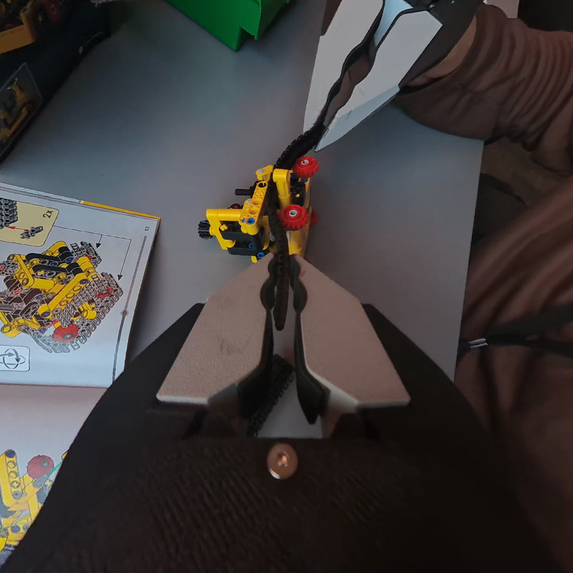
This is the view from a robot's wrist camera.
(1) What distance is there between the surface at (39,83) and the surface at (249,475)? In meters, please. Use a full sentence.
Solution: The real-world distance between the surface at (39,83) and the surface at (249,475) is approximately 0.249 meters.
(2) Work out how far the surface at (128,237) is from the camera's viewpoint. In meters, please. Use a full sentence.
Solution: From the viewpoint of this photo, the surface at (128,237) is 0.178 meters away.
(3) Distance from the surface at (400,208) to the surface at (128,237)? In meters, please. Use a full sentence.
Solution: Taking depth into account, the surface at (128,237) and the surface at (400,208) are 0.251 meters apart.
